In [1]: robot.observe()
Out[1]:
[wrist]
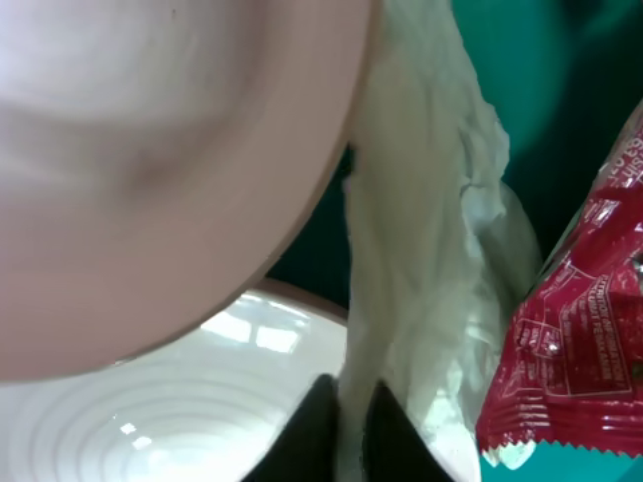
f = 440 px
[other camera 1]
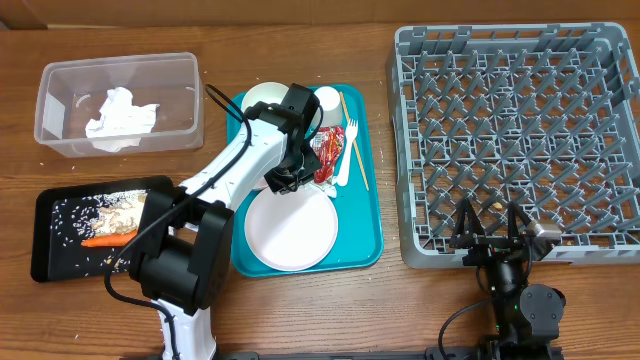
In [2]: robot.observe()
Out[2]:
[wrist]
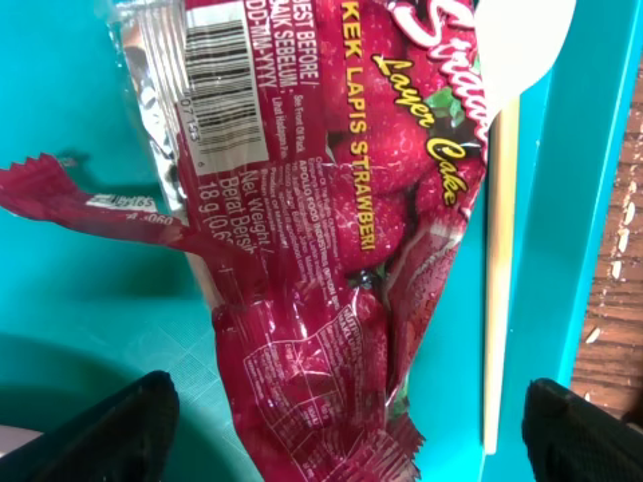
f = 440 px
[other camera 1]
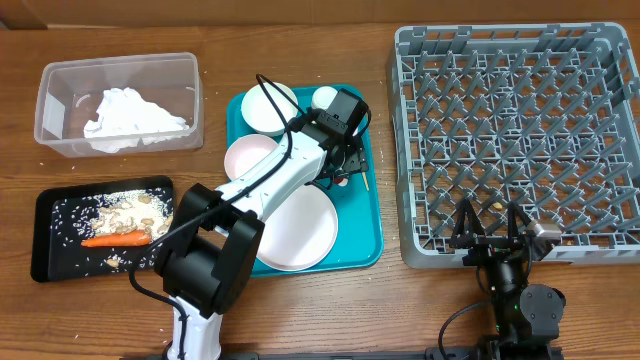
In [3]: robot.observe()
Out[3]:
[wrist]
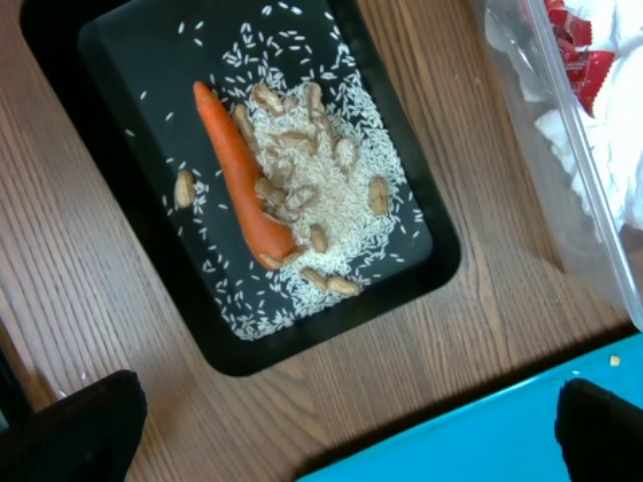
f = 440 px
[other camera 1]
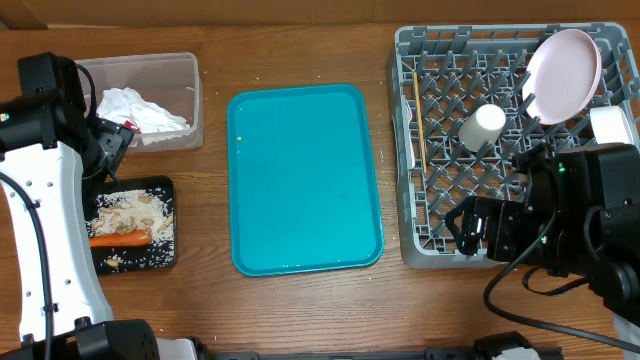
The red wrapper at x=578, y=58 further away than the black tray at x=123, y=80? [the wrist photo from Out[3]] No
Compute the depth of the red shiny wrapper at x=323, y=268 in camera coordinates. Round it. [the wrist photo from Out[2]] Somewhere near 9 cm.
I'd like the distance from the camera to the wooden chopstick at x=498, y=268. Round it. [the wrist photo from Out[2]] Approximately 13 cm.
